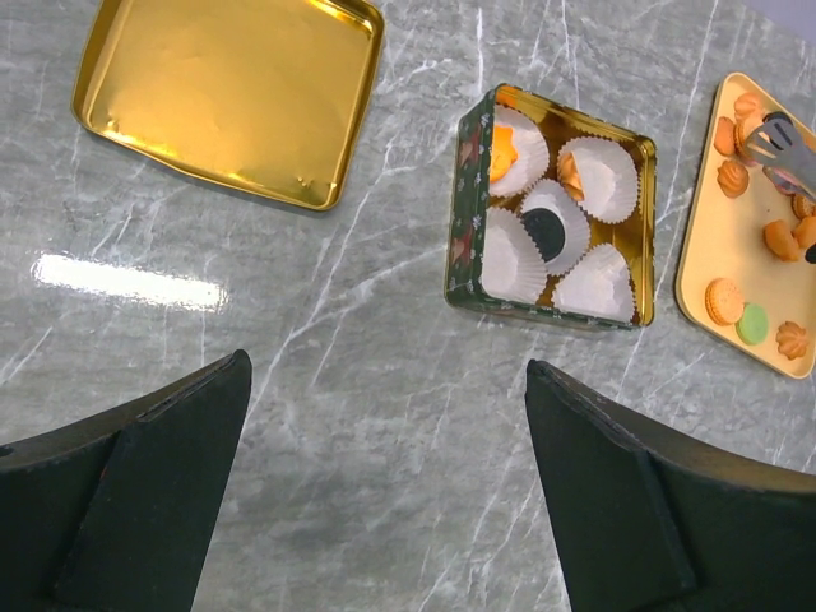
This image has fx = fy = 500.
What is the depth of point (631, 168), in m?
0.451
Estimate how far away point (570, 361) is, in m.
0.441
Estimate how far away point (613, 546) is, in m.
0.087
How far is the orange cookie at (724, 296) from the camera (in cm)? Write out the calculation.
Real size ≈ 4.9 cm
Edge pixels: (724, 278), (724, 325)
Apparent size = 325 - 278 = 47 px
Distance = focal length · real size / apparent size = 500 · 4.9 / 47 = 52.1 cm
